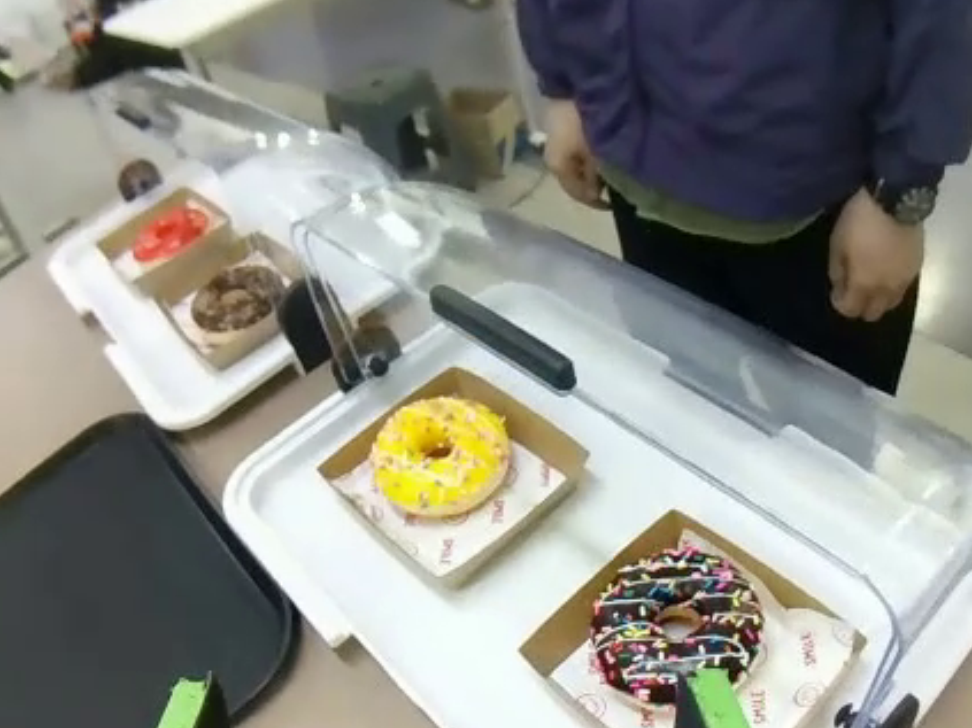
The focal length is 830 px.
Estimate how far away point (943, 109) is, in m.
0.55
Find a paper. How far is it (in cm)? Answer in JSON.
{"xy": [440, 545], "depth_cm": 52.9}
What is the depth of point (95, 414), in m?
0.71
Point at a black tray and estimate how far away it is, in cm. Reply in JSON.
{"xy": [102, 584], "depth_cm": 57.1}
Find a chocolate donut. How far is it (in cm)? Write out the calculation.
Position in the image: (683, 586)
Endpoints: (595, 652), (756, 597)
Span in pixels = √((756 - 595)² + (652 - 597)²) = 170 px
Actual span ≈ 9.1 cm
Depth = focal length × actual span / span in pixels = 830 × 9.1 / 170 = 44.4 cm
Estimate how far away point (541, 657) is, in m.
0.44
